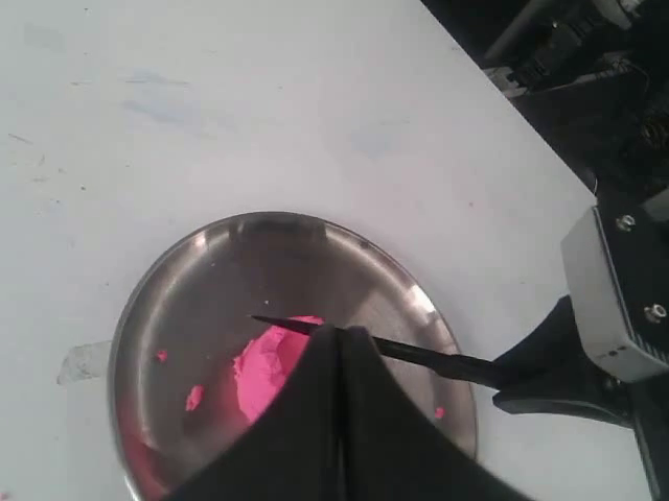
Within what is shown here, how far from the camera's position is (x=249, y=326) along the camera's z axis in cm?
36.0

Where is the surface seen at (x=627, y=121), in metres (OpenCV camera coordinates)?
(1.667, -0.600, 2.949)

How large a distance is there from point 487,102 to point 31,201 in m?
0.59

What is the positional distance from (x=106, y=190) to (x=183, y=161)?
70 mm

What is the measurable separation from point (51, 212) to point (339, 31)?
44.5cm

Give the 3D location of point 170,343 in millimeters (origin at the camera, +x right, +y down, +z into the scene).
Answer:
(-103, 74, 327)

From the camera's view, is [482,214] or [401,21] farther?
[401,21]

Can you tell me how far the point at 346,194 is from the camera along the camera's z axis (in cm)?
49.1

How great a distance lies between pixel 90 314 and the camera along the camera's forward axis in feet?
1.05

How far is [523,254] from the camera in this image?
0.56 metres

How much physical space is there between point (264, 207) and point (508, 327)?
0.25 metres

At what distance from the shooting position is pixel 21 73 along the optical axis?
40.5 cm

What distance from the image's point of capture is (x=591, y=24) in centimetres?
248.8

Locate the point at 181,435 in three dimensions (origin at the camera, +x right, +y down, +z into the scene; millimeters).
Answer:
(-88, 121, 299)

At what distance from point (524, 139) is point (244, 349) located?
53.7 centimetres

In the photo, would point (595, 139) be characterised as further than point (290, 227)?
Yes

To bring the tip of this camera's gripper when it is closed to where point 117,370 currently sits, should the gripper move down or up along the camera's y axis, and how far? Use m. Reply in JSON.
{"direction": "down", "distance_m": 0.049}

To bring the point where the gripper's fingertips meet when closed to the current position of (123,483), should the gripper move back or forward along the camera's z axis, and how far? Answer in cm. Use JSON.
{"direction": "forward", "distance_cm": 15.6}

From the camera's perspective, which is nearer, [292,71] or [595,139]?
[292,71]

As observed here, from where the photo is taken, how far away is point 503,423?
0.41m

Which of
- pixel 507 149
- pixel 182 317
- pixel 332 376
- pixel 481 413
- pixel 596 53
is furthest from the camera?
pixel 596 53

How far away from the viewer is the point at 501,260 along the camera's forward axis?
0.54 m

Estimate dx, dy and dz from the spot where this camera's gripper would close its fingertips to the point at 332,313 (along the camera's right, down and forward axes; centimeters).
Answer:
(-0.2, 3.5, 27.9)

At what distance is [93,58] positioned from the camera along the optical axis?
1.465 ft

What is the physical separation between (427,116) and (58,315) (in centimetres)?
47.5

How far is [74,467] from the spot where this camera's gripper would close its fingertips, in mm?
223

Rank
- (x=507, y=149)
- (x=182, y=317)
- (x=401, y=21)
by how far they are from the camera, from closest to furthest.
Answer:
(x=182, y=317), (x=507, y=149), (x=401, y=21)
